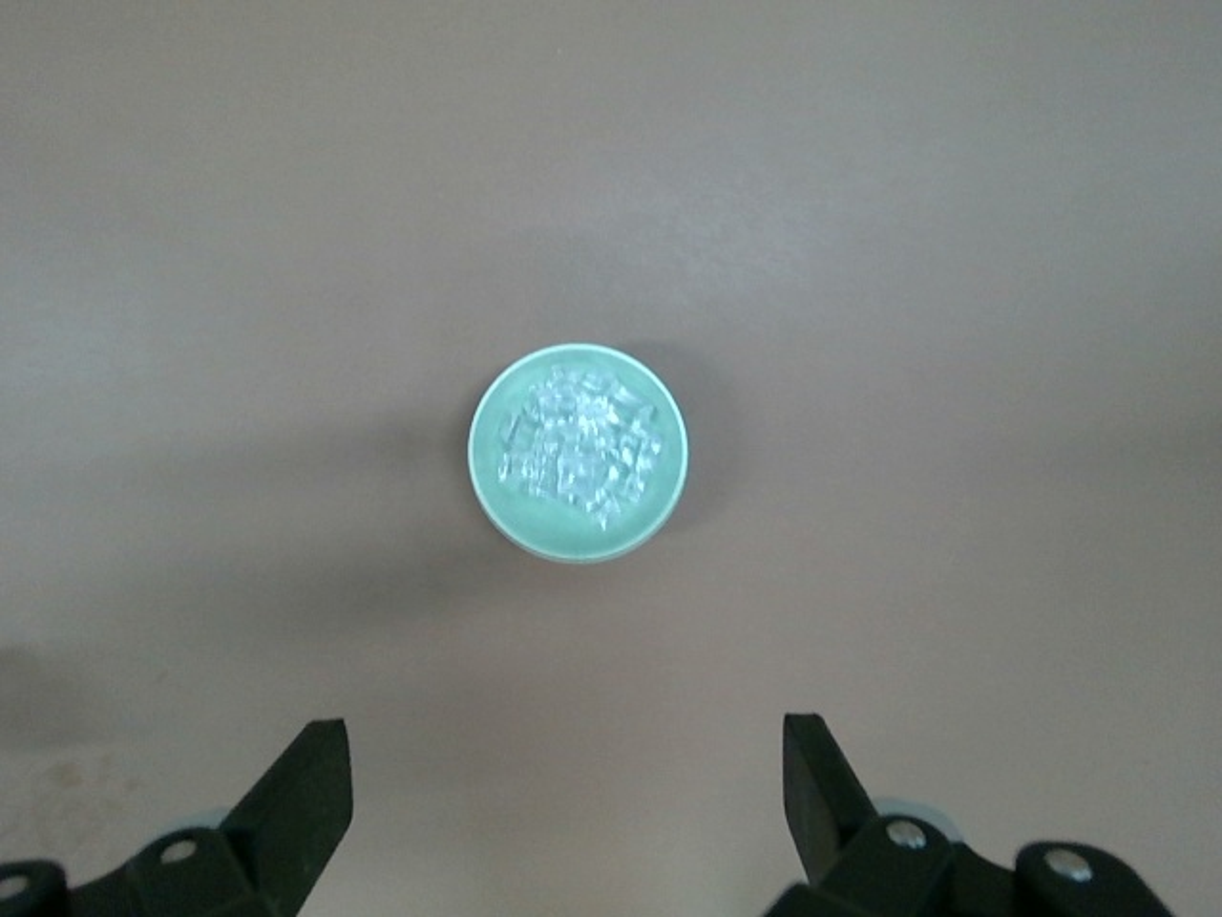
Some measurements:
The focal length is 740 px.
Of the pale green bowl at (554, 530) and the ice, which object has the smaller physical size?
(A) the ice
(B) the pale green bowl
(A) the ice
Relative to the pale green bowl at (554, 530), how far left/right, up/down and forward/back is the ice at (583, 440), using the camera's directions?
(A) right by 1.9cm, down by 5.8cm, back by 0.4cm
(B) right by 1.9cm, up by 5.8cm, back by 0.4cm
(B) right by 1.9cm, up by 5.8cm, back by 0.4cm
